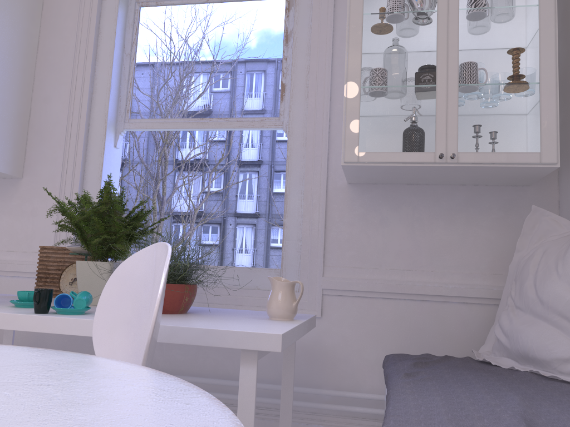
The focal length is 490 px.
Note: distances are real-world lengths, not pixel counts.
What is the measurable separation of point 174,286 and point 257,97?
134cm

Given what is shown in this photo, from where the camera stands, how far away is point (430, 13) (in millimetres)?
2023

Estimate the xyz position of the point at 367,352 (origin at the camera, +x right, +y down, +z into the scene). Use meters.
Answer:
(0.38, 0.64, 2.28)

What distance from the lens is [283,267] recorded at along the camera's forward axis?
2.44 meters

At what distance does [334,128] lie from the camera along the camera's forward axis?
96.1 inches

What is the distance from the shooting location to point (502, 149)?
190 cm

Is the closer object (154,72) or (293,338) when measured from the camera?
(293,338)

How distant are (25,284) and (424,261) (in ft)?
6.84

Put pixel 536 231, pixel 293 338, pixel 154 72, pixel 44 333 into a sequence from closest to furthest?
1. pixel 293 338
2. pixel 536 231
3. pixel 44 333
4. pixel 154 72

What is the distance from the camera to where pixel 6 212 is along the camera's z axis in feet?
8.97

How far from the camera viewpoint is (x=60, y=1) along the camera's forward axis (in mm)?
2846

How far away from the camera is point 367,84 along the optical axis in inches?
80.1

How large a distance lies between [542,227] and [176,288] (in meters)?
1.46

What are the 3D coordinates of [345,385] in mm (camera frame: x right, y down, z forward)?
(281, 795, 2277)

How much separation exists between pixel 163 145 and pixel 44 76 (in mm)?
1348

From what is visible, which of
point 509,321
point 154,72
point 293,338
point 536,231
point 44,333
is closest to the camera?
point 293,338

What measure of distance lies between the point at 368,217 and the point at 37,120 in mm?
1916

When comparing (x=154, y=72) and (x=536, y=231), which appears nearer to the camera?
(x=536, y=231)

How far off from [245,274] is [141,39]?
1534 mm

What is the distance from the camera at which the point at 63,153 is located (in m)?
2.69

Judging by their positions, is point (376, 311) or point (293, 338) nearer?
point (293, 338)

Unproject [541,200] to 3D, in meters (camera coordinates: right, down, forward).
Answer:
(1.15, -0.06, 2.22)

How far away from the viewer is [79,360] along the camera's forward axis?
2.58 ft
